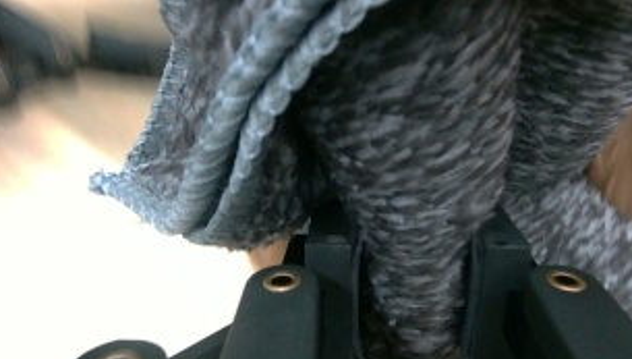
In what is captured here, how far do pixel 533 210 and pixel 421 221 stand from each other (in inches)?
1.88

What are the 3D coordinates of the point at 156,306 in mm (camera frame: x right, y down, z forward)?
(-61, 49, 180)

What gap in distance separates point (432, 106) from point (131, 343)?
54mm

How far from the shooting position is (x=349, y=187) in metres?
0.077

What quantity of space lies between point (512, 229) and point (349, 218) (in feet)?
0.097

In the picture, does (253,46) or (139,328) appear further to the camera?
(139,328)

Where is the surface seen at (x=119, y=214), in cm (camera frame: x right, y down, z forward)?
(-8.3, 1.5, 20.0)

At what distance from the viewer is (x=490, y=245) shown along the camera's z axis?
73 mm

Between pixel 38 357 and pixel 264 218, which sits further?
pixel 38 357

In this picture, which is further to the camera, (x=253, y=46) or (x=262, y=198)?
(x=262, y=198)

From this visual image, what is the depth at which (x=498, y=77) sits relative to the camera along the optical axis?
2.64 inches

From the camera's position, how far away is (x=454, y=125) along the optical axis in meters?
0.068

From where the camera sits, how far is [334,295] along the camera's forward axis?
7.8cm

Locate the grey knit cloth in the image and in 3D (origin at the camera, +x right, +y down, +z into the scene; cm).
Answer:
[409,140], at (1.5, -0.6, 6.9)

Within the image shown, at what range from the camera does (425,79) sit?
0.213ft

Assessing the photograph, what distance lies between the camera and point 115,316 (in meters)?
0.181

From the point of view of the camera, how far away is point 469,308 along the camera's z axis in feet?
0.255
